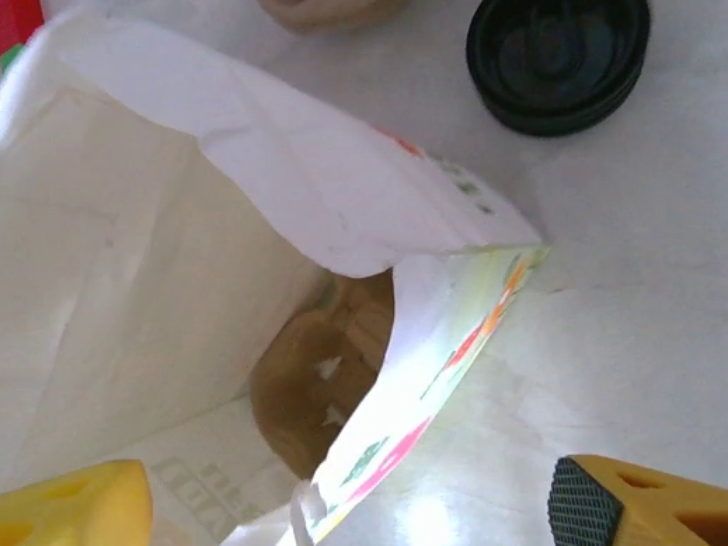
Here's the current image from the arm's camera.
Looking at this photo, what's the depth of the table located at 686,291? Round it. About 31 cm from the camera.
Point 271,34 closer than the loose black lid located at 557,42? No.
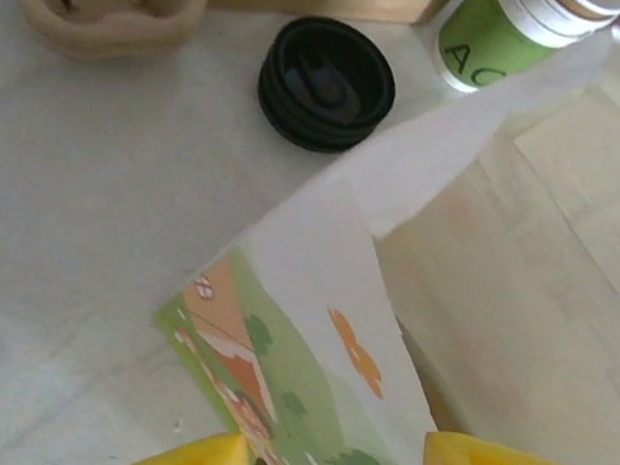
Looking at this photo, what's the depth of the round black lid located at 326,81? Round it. About 41 cm from the camera.
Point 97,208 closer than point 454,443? No.
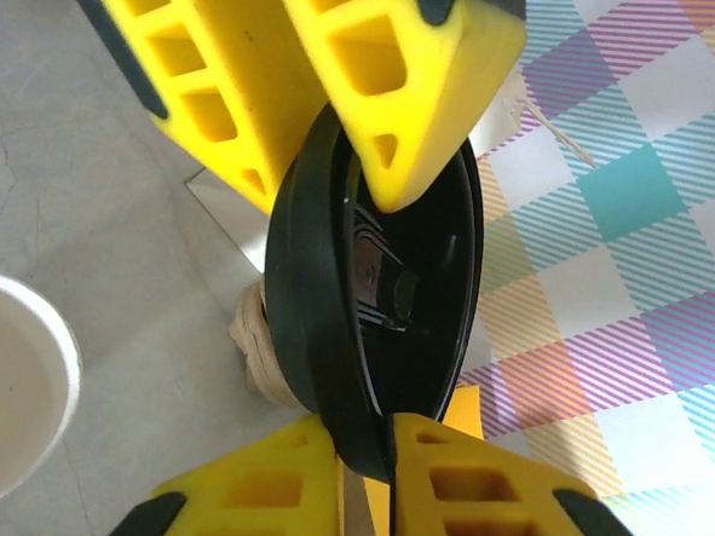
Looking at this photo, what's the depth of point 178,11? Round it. About 8 cm from the camera.
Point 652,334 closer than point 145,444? No.
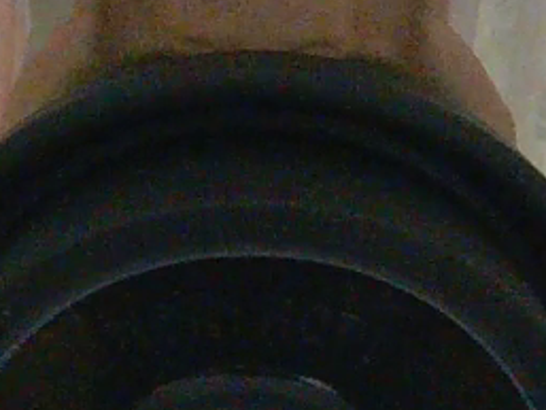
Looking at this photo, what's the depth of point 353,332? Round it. About 7 cm from the camera.
